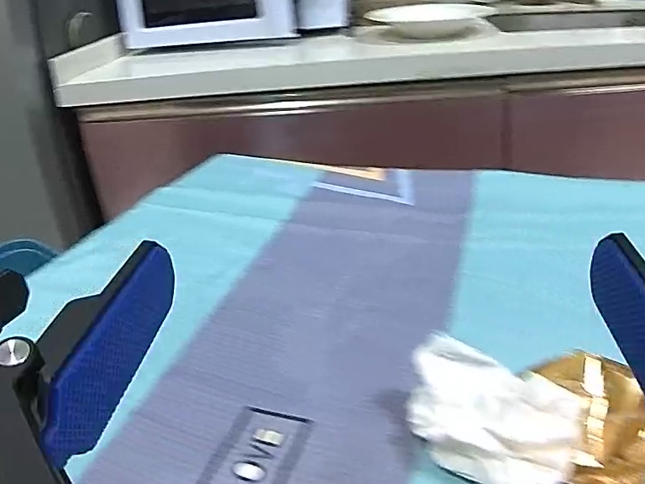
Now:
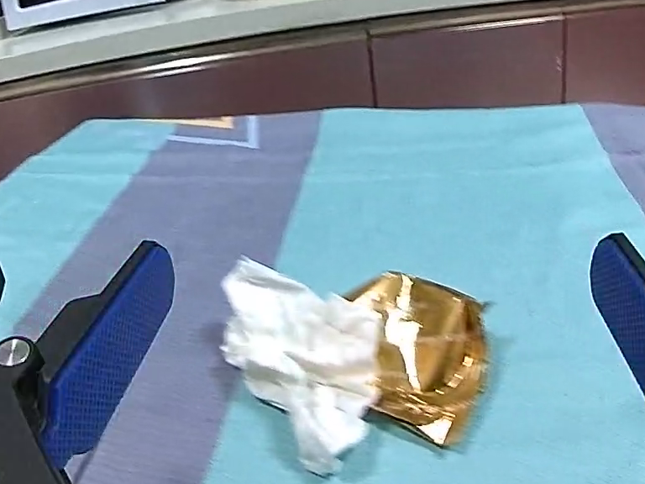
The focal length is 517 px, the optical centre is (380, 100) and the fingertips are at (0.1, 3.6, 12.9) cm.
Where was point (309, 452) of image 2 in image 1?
out of view
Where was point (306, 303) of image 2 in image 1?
[499, 379]
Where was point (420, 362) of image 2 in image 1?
[604, 438]
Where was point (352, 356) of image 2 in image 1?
[555, 435]
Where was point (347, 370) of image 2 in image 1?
[544, 446]
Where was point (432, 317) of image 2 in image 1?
[613, 394]
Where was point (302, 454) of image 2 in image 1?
out of view
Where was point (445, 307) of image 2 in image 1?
[622, 384]
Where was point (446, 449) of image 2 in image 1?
out of view
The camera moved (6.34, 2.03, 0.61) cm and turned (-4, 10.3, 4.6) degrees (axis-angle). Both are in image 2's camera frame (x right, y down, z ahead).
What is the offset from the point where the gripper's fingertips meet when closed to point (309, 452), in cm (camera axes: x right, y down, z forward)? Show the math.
Match in image 1: out of view, so can't triangulate
Depth by eye ≈ 17.2 cm
Right of the camera ≈ -2.9 cm
Down from the camera ≈ 14.2 cm
From the fingertips = (right, down, depth) - fingertips = (-2.9, 14.2, 17.2) - (0.1, 3.6, 12.9) = (-3.0, 10.6, 4.3) cm
Between the fingers? no
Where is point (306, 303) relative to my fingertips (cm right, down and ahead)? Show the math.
Match in image 1: (499, 379)
Lens distortion: too large to triangulate
Depth by eye ≈ 23.7 cm
Right of the camera ≈ -3.6 cm
Down from the camera ≈ 9.9 cm
From the fingertips = (right, down, depth) - fingertips = (-3.6, 9.9, 23.7) - (0.1, 3.6, 12.9) = (-3.7, 6.3, 10.8) cm
Between the fingers? no
